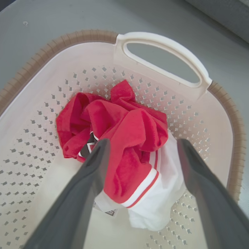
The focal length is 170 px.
### Need depth of the basket seen at [235, 138] from the camera. Report lengths in centimeters. Round it.
16 cm.

### Compute the depth of the surface at [213, 150] in camera coordinates. Report lengths in centimeters. Round it.
19 cm.

### the depth at the surface at [12, 55] (centimeters)? Round it.
35 cm.

